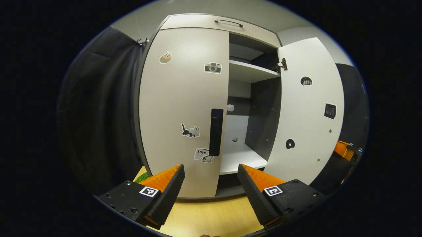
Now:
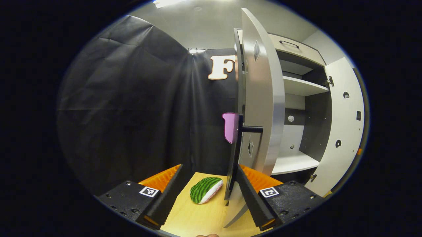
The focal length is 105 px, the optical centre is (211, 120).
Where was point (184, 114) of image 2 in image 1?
[123, 106]
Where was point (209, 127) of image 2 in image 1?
hidden
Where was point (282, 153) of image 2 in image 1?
[225, 147]
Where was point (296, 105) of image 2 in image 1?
[240, 93]
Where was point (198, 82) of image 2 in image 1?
[138, 71]
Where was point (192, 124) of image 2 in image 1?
[132, 116]
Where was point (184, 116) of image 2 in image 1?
[123, 109]
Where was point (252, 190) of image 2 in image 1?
on the gripper
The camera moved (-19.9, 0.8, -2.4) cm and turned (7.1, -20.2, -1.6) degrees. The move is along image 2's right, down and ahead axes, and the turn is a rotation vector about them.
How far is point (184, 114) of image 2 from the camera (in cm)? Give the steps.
Same point in image 1: (123, 106)
Lens distortion: too large to triangulate
Depth by eye ≈ 79.1 cm
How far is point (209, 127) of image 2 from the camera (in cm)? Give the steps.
Same point in image 1: hidden, so can't triangulate
Depth by eye ≈ 84.8 cm
